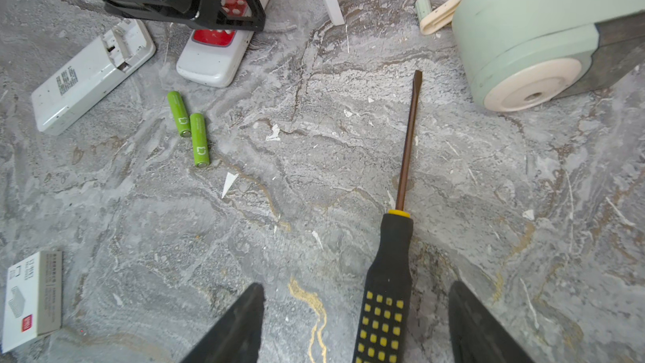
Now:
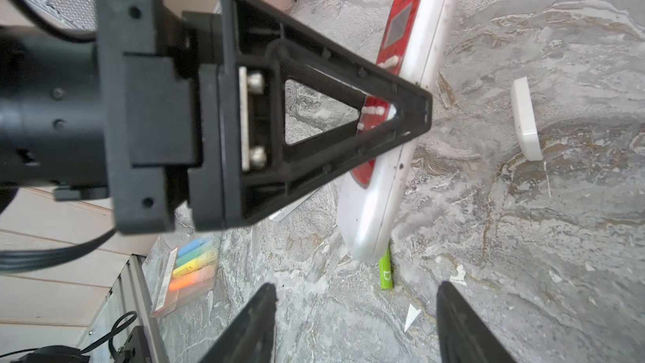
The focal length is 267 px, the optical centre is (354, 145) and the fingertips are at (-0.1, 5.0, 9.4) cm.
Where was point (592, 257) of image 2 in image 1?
[373, 92]
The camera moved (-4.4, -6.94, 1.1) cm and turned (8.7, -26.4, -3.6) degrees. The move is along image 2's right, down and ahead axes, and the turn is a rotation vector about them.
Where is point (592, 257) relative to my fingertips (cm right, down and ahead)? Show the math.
Match in image 1: (373, 92)
Lens distortion: small, but non-square pixels can throw off triangulation
Estimated depth ≈ 16.5 cm
Right of the camera ≈ 14.8 cm
Down from the camera ≈ 6.5 cm
From the fingertips = (right, down, depth) - fingertips = (14.8, 6.5, 16.5) - (-0.1, 5.0, 9.4) = (14.9, 1.5, 7.1) cm
Between the fingers? no
